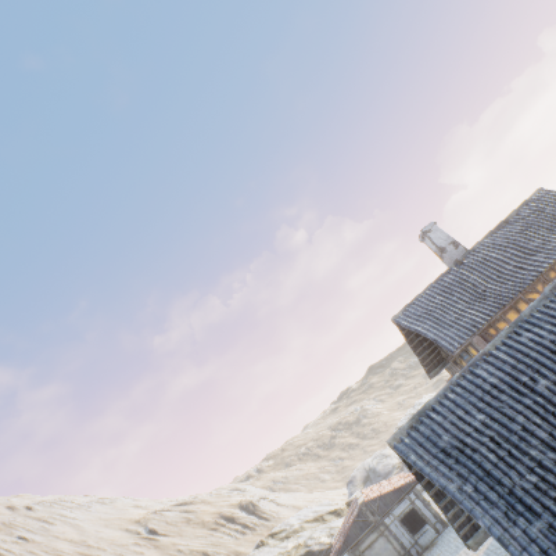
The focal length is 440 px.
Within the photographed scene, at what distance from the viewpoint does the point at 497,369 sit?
8635 mm

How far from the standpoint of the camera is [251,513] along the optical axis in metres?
67.2

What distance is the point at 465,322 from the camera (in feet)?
56.7

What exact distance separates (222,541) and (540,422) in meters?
66.0

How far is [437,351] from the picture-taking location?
816 inches

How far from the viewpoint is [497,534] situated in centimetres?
631

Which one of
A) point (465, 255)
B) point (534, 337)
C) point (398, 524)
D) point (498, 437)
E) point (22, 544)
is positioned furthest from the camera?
point (22, 544)

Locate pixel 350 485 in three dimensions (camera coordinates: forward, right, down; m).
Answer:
(49.40, 8.57, 24.28)

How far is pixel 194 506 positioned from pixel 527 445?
79.3m

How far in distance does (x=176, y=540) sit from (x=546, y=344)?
70.9 metres

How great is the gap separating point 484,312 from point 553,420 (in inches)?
412

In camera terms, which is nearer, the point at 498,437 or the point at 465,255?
the point at 498,437

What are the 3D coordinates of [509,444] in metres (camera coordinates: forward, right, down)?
(7.36, 4.14, 2.97)

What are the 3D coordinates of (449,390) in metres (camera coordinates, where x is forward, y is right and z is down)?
(8.83, 3.62, 2.37)

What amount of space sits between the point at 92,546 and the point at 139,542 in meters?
6.94

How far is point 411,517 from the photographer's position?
31.0 meters

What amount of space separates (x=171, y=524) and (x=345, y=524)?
50.1 meters

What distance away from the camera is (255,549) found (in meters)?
39.1

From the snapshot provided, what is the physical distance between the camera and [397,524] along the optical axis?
85.8 feet

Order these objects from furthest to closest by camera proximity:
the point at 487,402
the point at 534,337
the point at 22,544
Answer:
the point at 22,544, the point at 534,337, the point at 487,402

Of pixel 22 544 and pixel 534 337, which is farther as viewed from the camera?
pixel 22 544

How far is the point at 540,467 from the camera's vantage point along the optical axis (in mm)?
6809

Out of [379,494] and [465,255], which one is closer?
[465,255]
